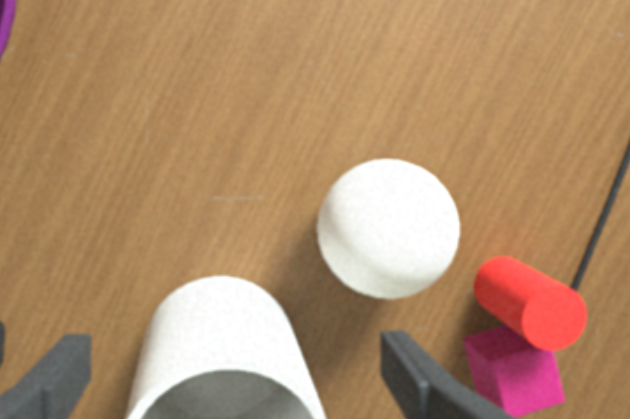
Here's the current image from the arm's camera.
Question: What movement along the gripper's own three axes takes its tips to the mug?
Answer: Move the gripper 0.2 inches left, 2.9 inches down and 5.1 inches forward.

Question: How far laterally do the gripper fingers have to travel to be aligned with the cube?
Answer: Approximately 4.7 inches right.

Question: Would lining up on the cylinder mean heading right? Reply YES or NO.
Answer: YES.

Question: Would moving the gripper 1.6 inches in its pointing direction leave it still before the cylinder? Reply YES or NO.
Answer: YES.

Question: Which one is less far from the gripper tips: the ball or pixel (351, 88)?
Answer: That would be the ball.

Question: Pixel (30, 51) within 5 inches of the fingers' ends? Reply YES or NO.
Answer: NO.

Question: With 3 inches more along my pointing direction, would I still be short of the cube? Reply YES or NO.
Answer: YES.

